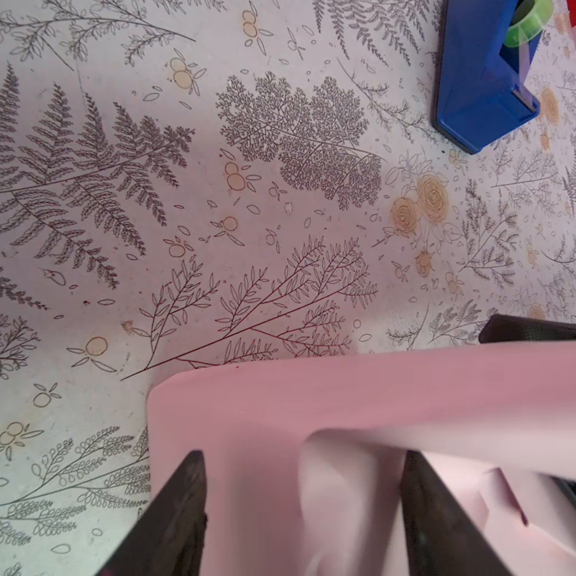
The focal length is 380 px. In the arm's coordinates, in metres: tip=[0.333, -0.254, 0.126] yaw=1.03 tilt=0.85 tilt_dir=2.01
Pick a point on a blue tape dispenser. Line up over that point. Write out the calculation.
Blue tape dispenser: at (484, 53)
Where the gripper would land: (302, 473)
Gap right in the picture: about 0.218 m
Gap up in the picture: about 0.243 m
Picture right, in the arm's axes = (cos(yaw), sin(yaw)) = (cos(1.03), sin(1.03)) = (0.515, 0.857)
Picture up, in the arm's axes = (-sin(yaw), cos(yaw)) = (-0.857, 0.515)
Move = gap right * picture right + gap up * picture up = 0.218 * (0.515, 0.857) + 0.243 * (-0.857, 0.515) = (-0.096, 0.312) m
Target = tip + move = (0.333, -0.254) + (-0.096, 0.312) = (0.237, 0.058) m
Distance to move = sqrt((-0.096)^2 + 0.312^2) = 0.326 m
Already lined up (within 0.02 m)? 0.326 >= 0.02, so no
